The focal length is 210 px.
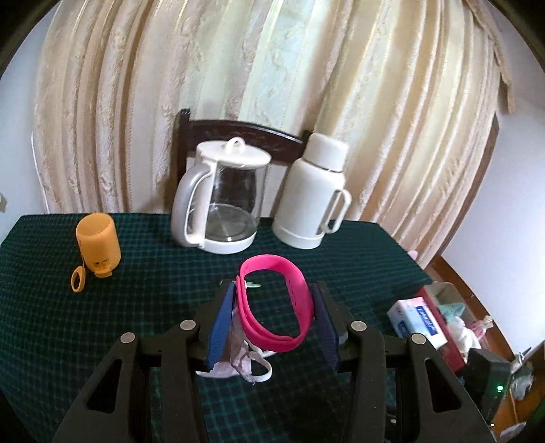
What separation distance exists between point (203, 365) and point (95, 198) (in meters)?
0.608

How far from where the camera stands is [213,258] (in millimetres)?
371

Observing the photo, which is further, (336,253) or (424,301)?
(336,253)

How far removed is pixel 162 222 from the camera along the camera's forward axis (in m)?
0.408

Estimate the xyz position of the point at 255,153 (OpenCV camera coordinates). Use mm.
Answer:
(-30, -137, 352)

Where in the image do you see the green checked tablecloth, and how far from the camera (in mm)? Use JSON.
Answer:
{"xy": [143, 292], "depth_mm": 266}

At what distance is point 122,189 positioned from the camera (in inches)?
18.39

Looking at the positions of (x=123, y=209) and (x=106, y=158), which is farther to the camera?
(x=123, y=209)

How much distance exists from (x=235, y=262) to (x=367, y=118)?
67.2 cm

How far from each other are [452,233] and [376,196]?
2.071 meters

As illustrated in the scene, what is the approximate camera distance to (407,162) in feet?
2.323

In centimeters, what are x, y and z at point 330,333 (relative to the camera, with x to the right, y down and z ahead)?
(2.3, 4.0, 7.3)

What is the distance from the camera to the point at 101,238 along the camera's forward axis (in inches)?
9.00

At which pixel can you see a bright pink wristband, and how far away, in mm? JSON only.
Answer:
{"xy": [276, 303], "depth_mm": 328}

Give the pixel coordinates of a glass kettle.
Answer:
(218,204)

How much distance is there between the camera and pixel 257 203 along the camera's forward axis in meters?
0.384

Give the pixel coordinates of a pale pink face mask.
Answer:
(231,361)

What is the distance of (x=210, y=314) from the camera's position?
8.4cm

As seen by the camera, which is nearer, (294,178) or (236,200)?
(236,200)

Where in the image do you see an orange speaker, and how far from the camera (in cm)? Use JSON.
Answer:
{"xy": [99, 242], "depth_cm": 22.7}

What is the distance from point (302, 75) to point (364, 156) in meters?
0.372

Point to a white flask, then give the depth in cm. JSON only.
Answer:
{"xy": [313, 194], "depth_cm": 40.5}

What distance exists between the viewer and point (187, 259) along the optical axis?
1.150ft
